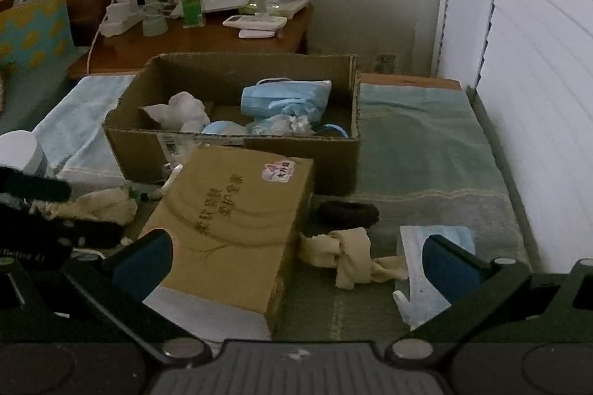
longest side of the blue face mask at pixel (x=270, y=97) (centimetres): 8.6
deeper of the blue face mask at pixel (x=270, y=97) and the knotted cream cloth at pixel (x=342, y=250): blue face mask
